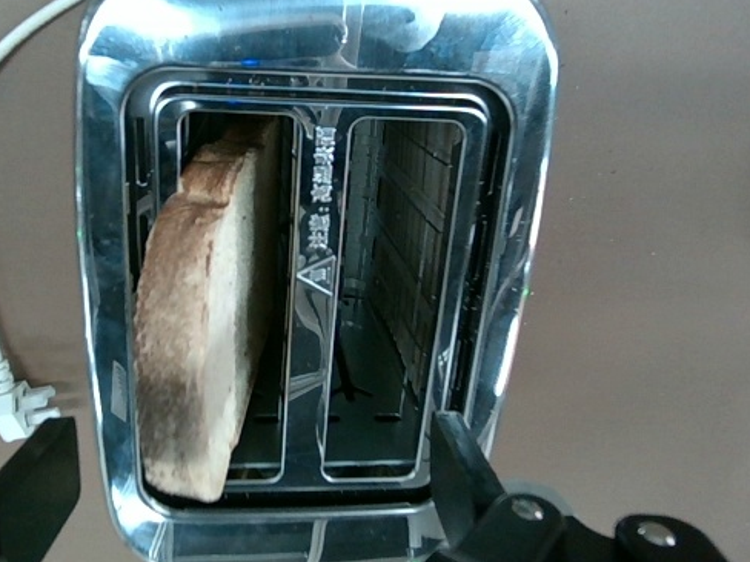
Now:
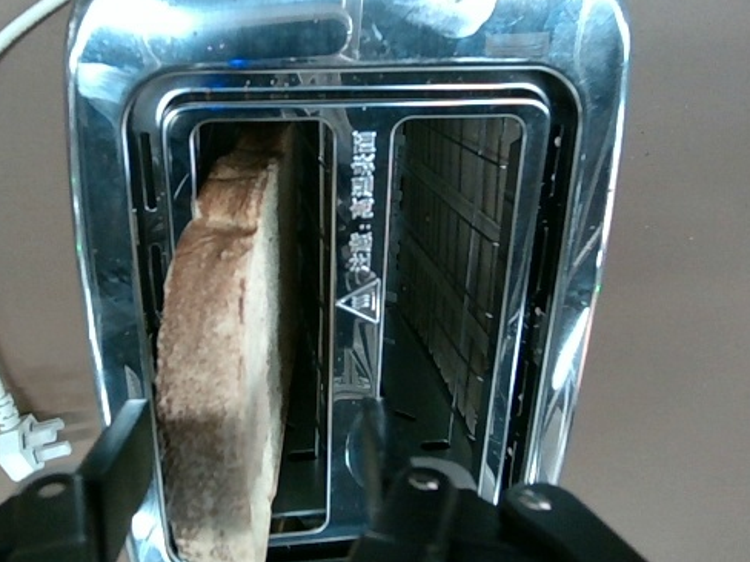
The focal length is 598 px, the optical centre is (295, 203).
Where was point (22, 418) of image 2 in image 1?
[16, 383]
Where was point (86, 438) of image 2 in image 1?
[74, 407]
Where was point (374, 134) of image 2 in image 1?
[334, 130]
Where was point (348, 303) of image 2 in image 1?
[306, 275]
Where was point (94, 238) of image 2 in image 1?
[91, 205]
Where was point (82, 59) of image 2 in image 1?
[90, 52]
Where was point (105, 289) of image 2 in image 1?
[98, 249]
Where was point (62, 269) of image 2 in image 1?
[62, 246]
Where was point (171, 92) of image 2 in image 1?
[164, 84]
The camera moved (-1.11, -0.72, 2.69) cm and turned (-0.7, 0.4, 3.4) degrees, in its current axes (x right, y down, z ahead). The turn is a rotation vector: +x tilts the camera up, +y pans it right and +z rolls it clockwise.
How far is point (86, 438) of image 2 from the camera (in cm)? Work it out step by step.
In image 1: (74, 407)
Lens distortion: small
Corrected for the turn = (74, 407) rotated by (0.7, -0.4, -3.4) degrees = (82, 412)
Shift in y = 412 - 438 = -26 px
Pixels from centre = 412 - 203 = 209 px
Depth = (focal length * move down - pixels from centre * move ahead) / shift = (598 * (-0.72) - 209 * 2.69) / (-26) = (-430.56 - 562.21) / (-26) = -992.77 / (-26) = 38.2 cm
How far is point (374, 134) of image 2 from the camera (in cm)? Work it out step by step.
In image 1: (334, 130)
Lens distortion: small
Corrected for the turn = (334, 130) rotated by (0.7, -0.4, -3.4) degrees = (325, 121)
Shift in x = 325 - 374 = -49 px
Pixels from centre = 325 - 295 = 30 px
Depth = (focal length * move right - pixels from centre * move ahead) / shift = (598 * (-1.11) - 30 * 2.69) / (-49) = (-663.78 - 80.7) / (-49) = -744.48 / (-49) = 15.2 cm
